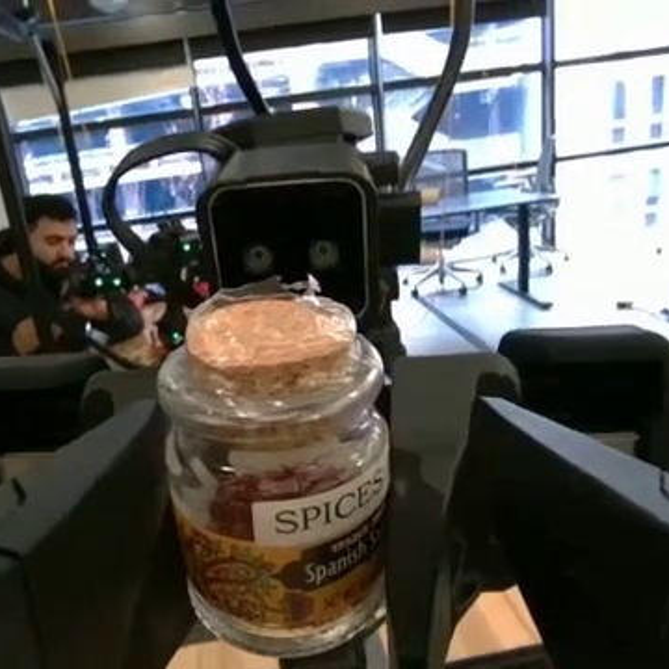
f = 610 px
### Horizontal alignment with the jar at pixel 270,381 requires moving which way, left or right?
My answer: left.

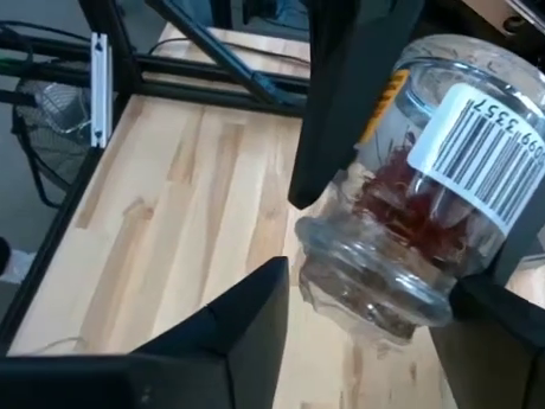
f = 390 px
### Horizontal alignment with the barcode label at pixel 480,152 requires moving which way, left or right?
My answer: right.

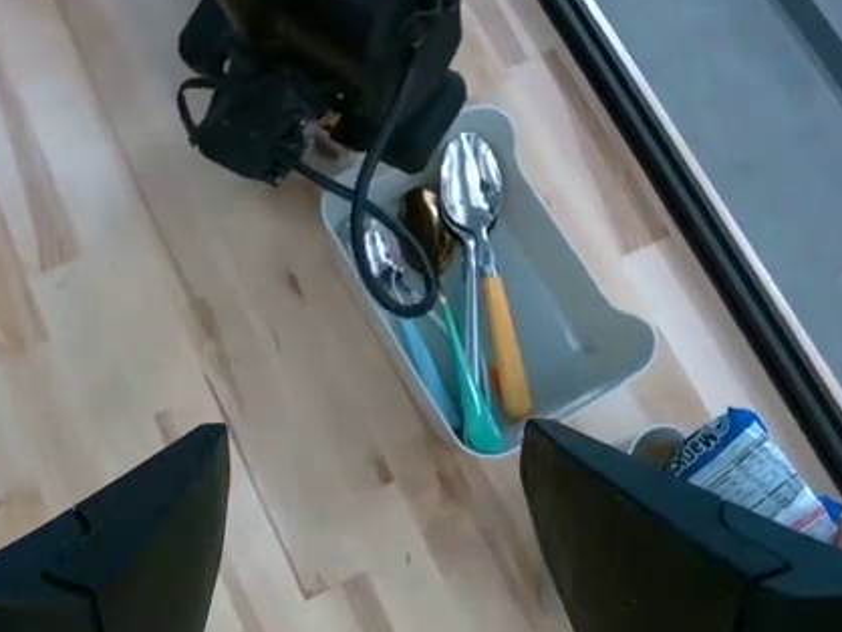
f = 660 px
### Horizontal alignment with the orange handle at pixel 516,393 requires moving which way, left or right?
My answer: right.

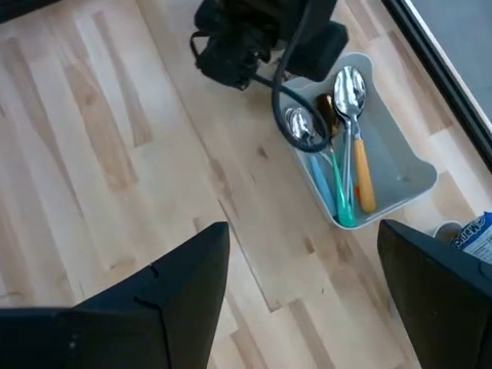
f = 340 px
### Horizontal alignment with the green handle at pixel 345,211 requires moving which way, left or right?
My answer: right.

